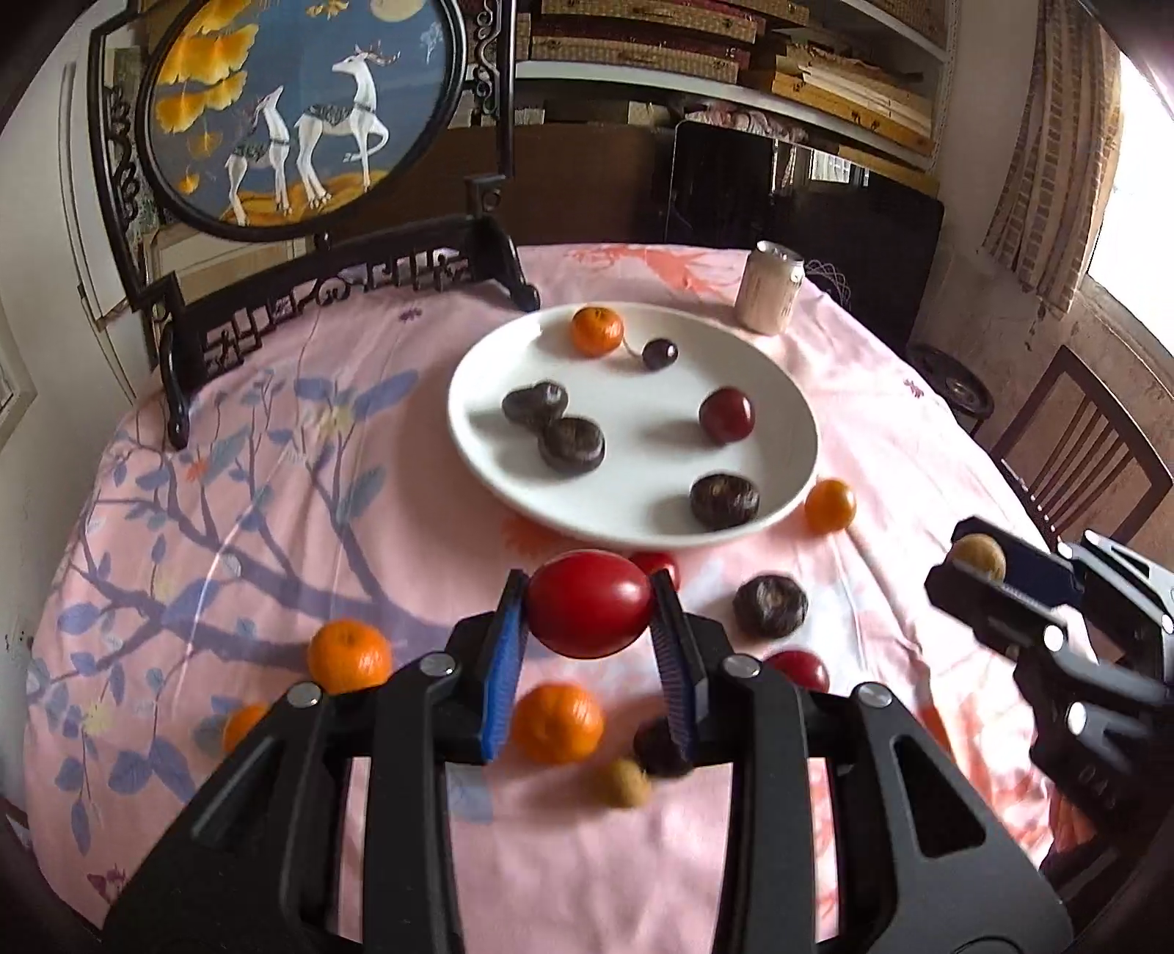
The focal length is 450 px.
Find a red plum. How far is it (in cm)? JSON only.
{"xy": [589, 604], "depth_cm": 10.5}
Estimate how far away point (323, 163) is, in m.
0.28
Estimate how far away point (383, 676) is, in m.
0.17
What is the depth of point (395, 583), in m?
0.22
